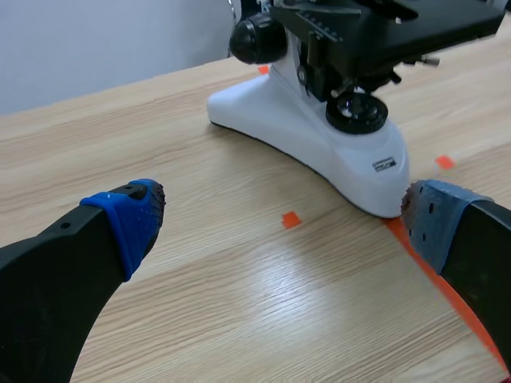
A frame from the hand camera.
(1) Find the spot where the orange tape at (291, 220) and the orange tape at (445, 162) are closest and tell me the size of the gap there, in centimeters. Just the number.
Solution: 19
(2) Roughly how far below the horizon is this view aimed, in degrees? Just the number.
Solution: 49
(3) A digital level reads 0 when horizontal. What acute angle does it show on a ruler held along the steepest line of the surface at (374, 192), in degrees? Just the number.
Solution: 66
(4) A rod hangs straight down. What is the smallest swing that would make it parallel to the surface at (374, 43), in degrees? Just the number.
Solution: 87
